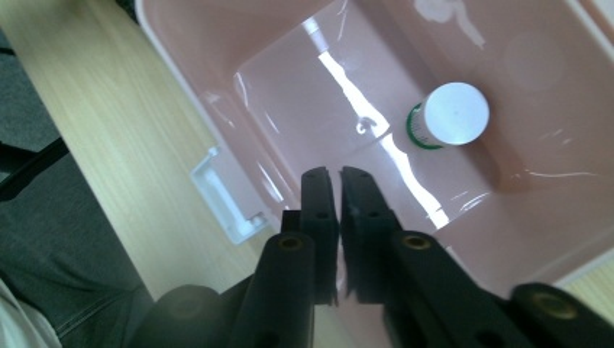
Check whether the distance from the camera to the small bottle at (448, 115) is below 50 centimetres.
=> yes
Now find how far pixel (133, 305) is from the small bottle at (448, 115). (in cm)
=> 41.1
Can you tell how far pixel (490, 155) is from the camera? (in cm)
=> 25.0
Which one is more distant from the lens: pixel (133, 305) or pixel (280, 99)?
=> pixel (133, 305)
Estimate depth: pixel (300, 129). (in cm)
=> 26.2
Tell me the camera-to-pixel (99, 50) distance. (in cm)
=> 28.4
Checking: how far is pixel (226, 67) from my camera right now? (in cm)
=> 25.5
